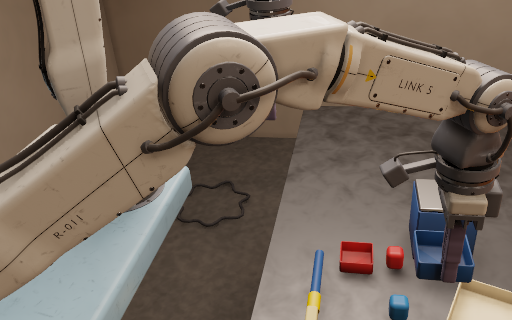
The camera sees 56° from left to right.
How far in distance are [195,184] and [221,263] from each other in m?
0.66

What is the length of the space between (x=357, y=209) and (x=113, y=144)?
0.95 m

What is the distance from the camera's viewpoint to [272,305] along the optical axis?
38.21 inches

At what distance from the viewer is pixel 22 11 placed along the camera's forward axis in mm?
2256

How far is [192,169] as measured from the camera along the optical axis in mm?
2926

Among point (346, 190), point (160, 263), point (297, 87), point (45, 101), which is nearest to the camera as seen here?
point (297, 87)

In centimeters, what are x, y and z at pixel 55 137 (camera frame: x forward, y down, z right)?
(37.5, -1.7, -15.5)

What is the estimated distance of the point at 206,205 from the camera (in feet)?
8.50

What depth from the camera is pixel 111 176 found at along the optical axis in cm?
37.2

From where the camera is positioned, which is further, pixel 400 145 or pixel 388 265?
pixel 400 145

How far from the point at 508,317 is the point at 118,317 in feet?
2.35

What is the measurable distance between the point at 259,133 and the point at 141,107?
2865 mm

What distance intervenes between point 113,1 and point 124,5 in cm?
7.1

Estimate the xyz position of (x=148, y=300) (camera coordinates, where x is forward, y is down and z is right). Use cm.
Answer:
(202.5, 58.8, -45.0)

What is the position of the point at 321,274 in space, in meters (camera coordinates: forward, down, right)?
(1.015, 0.240, 0.137)

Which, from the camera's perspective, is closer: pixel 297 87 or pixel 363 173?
pixel 297 87

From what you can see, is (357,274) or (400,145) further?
(400,145)

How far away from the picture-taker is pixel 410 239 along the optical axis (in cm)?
110.3

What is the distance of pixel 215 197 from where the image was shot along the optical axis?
2649mm

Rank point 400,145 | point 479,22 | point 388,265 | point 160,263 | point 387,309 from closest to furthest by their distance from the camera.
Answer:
1. point 387,309
2. point 388,265
3. point 400,145
4. point 160,263
5. point 479,22

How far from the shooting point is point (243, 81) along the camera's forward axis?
14.04 inches

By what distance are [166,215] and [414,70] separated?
43.4 centimetres

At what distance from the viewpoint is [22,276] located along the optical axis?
0.38 metres
